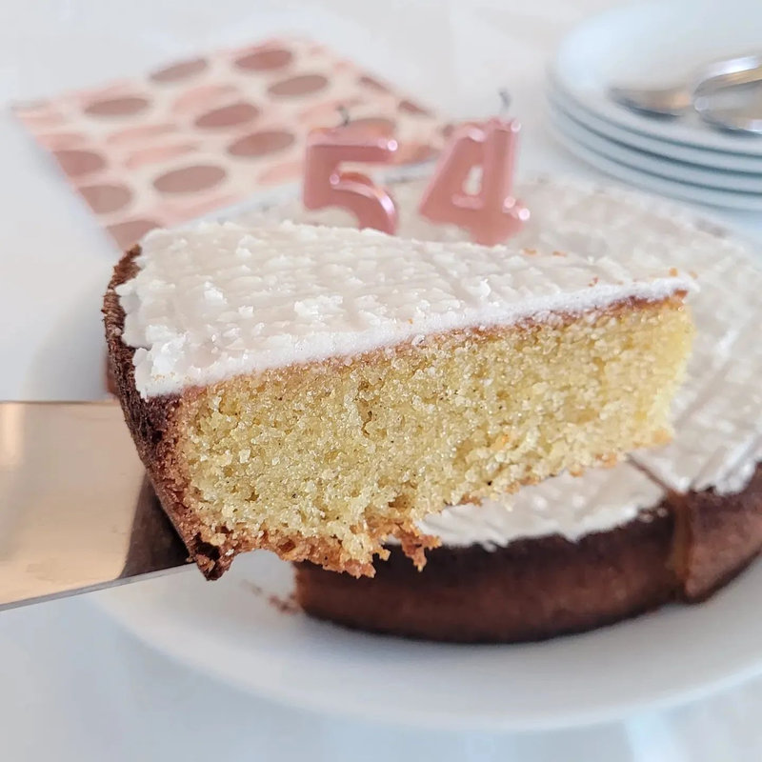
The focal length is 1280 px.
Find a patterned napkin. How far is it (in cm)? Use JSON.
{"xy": [216, 130], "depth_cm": 46.7}
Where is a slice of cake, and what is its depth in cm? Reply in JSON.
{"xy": [376, 380], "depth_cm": 26.8}
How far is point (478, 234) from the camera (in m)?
0.359
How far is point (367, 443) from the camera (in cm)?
27.4
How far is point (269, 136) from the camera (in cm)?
46.5
